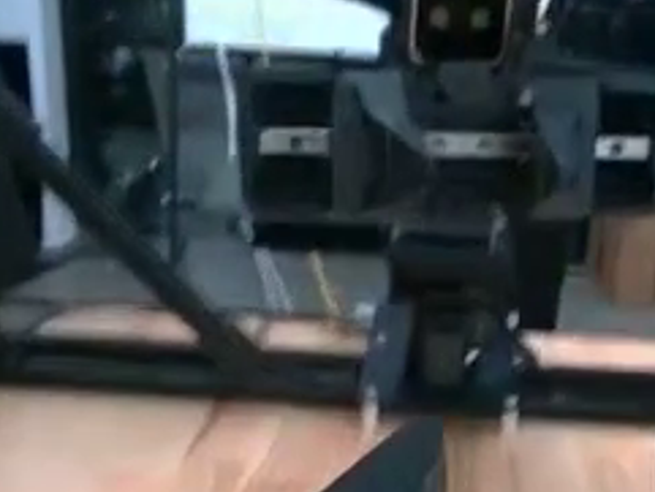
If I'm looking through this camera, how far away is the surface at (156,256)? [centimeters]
67.3 centimeters
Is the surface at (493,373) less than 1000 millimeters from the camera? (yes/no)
yes
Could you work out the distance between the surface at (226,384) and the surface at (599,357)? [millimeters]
325 millimeters
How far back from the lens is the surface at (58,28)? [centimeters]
345.6 centimeters
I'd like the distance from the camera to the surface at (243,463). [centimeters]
59.6 centimeters
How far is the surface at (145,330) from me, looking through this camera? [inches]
30.4 inches
